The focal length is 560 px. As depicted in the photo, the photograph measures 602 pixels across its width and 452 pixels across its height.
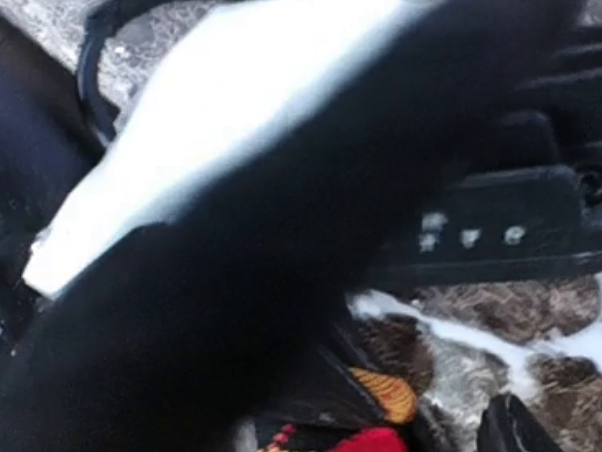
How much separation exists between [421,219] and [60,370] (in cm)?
5.8

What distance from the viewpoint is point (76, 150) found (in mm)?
97

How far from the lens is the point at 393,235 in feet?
0.208

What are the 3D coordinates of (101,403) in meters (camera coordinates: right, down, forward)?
(-0.030, 0.027, 0.079)

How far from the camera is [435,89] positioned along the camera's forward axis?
2.29 inches

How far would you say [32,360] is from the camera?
0.262 feet

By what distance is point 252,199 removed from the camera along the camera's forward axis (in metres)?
0.067

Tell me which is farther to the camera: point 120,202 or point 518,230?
point 120,202

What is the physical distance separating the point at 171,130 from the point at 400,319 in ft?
0.381

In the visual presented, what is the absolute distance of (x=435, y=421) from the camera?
16.9 cm

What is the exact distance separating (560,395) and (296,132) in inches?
5.24

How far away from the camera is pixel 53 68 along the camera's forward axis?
10.1 centimetres

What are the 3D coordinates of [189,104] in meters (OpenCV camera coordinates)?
(-0.016, -0.018, 0.081)

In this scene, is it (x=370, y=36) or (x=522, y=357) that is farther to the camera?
(x=522, y=357)

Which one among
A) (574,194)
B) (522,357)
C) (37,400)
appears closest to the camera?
(574,194)

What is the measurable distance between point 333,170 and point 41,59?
7.2 cm

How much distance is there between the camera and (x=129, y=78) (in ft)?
0.745

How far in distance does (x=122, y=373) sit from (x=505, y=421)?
0.060m

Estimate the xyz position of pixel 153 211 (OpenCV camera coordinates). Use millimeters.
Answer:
(-20, -2, 74)

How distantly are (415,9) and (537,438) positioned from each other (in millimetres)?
64

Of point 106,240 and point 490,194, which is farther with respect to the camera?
point 106,240

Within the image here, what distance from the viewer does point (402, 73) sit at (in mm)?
62

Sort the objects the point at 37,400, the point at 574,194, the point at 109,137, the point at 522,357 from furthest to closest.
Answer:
the point at 522,357 → the point at 109,137 → the point at 37,400 → the point at 574,194
